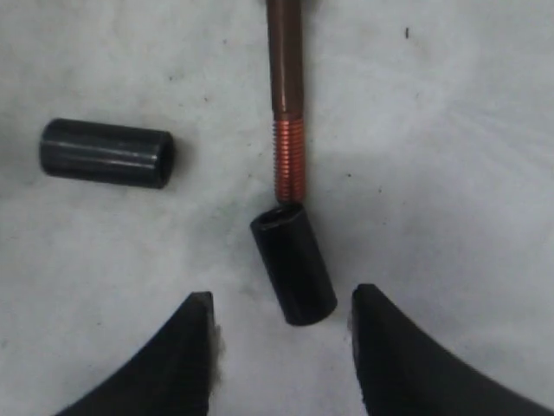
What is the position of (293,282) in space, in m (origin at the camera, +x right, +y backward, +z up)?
(0.004, -0.132, -0.028)

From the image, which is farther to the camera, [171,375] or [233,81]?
[233,81]

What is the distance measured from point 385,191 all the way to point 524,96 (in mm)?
51

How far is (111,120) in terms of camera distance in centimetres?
13.8

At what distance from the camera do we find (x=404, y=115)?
136 mm

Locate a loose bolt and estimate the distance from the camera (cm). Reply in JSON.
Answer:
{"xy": [286, 104], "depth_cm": 12.7}

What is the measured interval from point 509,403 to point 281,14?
0.342 ft

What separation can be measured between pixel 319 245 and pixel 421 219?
3.5 centimetres

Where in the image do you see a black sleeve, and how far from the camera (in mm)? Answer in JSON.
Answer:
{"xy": [294, 263], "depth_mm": 131}

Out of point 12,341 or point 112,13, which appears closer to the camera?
point 112,13

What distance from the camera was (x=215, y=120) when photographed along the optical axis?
13.7 centimetres

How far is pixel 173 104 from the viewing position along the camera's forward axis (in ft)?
0.447

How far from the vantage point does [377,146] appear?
0.454 feet

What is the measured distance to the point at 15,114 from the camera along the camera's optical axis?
0.138 meters

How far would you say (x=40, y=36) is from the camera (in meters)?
0.133

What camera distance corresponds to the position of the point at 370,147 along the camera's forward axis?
139mm

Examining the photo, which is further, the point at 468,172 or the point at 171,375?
the point at 468,172

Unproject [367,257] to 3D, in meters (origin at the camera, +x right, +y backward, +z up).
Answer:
(0.030, -0.147, -0.022)
